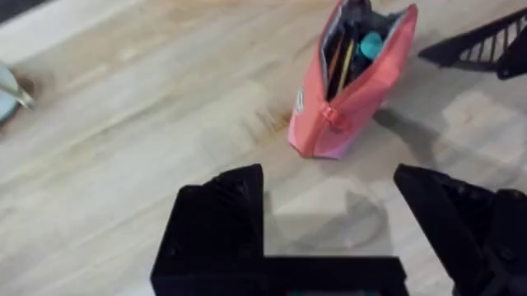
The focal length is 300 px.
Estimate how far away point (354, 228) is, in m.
0.381
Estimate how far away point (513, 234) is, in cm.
14.0
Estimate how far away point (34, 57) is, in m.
0.480
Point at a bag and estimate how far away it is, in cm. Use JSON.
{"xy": [350, 91], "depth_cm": 33.8}
